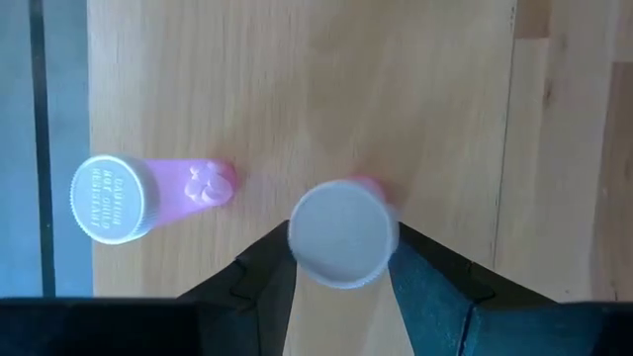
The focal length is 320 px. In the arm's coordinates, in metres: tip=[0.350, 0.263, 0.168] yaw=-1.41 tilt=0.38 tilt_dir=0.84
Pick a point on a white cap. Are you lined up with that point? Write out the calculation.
White cap: at (340, 237)
Where the gripper would land: (348, 236)
Error right in the image ~ 0.002 m
Error up in the image ~ 0.005 m
Image right, in the arm's axes = (cos(yaw), sin(yaw)) = (cos(-1.41), sin(-1.41)) = (0.160, -0.987)
Image up, in the arm's axes = (-sin(yaw), cos(yaw)) = (0.987, 0.160)
Move = error right * image right + error up * image up = 0.002 * (0.160, -0.987) + 0.005 * (0.987, 0.160) = (0.005, -0.001) m
Goal = tip + move = (0.350, 0.263) + (0.005, -0.001) = (0.355, 0.262) m
Length of the move = sqrt(0.005**2 + (-0.001)**2) = 0.005 m
Lined up (within 0.02 m)? 0.005 < 0.02, so yes
